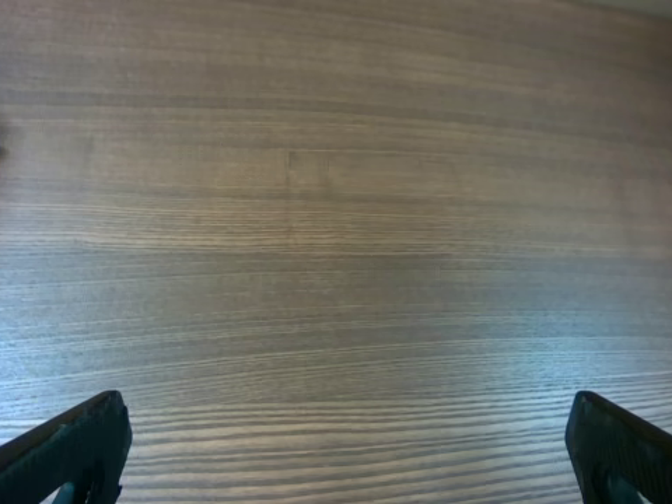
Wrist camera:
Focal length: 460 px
Q1. Estimate the distance that separates pixel (x=7, y=301) and pixel (x=206, y=284).
(a) 5 centimeters
(b) 8 centimeters
(c) 13 centimeters
A1. c

Q2. Would pixel (x=7, y=301) be more than 21 centimeters from the camera in this shot?
(a) No
(b) Yes
A2. b

Q3. Taking pixel (x=226, y=466) as the closer one, how much farther is pixel (x=206, y=158)?
(a) 9 centimeters
(b) 4 centimeters
(c) 13 centimeters
(d) 6 centimeters
A3. a

Q4. Checking: how far is pixel (x=350, y=280) from my camera right now?
(a) 39 centimeters
(b) 78 centimeters
A4. a

Q5. How far does pixel (x=207, y=482) sit from pixel (x=350, y=280)?
(a) 18 centimeters
(b) 28 centimeters
(c) 43 centimeters
A5. a

Q6. Please tell me the depth of pixel (x=206, y=284) as seen from the camera.
(a) 17 centimeters
(b) 25 centimeters
(c) 12 centimeters
(d) 36 centimeters
A6. d

